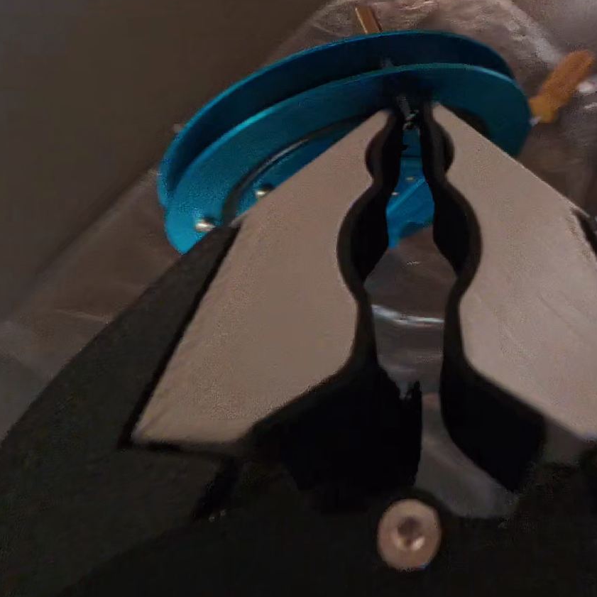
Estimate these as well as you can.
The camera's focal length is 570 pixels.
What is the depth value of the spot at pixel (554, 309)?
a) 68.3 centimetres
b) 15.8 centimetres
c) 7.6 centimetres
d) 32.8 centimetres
c)
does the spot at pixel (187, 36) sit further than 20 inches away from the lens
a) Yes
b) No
b)
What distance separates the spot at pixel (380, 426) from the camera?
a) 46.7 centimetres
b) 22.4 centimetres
b)
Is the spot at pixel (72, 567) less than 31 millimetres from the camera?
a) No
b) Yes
a)
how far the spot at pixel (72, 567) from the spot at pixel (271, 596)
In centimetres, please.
2.0 centimetres
